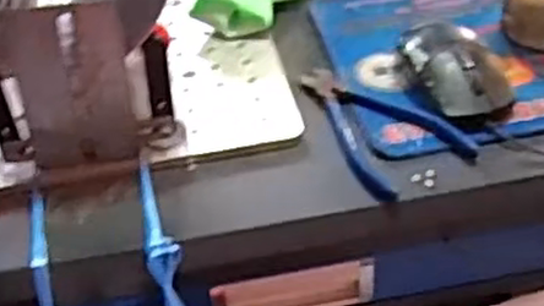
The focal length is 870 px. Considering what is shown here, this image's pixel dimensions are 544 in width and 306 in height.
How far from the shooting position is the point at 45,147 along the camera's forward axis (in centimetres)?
58.1

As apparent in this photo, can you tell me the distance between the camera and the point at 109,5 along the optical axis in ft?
1.717

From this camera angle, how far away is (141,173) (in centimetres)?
58.2

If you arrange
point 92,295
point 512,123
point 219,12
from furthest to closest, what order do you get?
1. point 219,12
2. point 512,123
3. point 92,295

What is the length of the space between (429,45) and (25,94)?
0.290 metres

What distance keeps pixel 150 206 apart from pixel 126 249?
1.24 inches

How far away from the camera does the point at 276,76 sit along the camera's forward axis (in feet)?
2.176

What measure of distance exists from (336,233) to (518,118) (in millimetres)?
163

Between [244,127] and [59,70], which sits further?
[244,127]

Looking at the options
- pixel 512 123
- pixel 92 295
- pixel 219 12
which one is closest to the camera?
pixel 92 295

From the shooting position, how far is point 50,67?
0.550m

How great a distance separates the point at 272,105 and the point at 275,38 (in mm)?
98

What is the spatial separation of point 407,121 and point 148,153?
186 millimetres

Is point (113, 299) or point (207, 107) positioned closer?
point (113, 299)

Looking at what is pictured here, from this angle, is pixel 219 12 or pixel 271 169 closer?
pixel 271 169

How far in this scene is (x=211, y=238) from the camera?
1.832 feet

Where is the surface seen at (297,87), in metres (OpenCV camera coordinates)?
(0.019, -0.050, 0.655)

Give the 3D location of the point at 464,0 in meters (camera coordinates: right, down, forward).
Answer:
(0.163, -0.129, 0.736)

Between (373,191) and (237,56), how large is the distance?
7.21 inches

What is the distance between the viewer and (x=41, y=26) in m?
0.532

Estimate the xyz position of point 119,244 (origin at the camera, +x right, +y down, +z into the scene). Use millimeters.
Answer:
(-98, 59, 555)

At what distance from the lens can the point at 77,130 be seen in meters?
0.576

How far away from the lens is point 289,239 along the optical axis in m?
0.567
